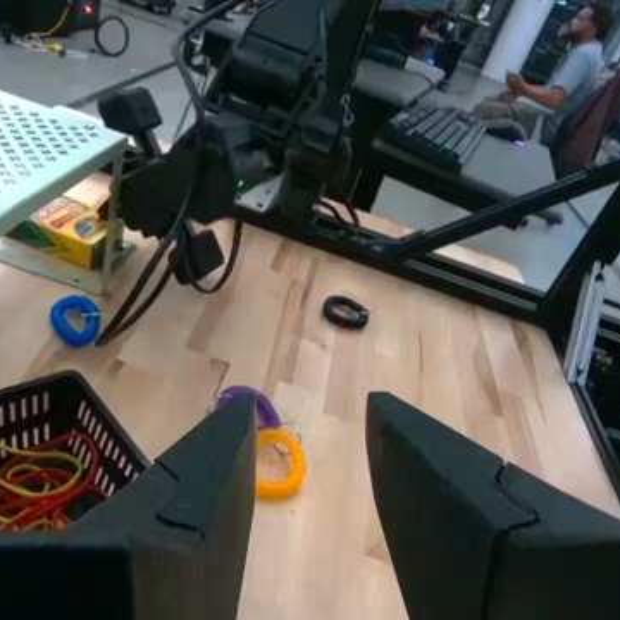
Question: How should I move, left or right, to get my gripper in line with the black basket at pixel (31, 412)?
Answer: left

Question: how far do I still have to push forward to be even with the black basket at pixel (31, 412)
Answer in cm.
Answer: 20.5

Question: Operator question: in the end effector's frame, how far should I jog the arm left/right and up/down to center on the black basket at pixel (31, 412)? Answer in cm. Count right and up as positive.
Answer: (-15.5, -11.8)

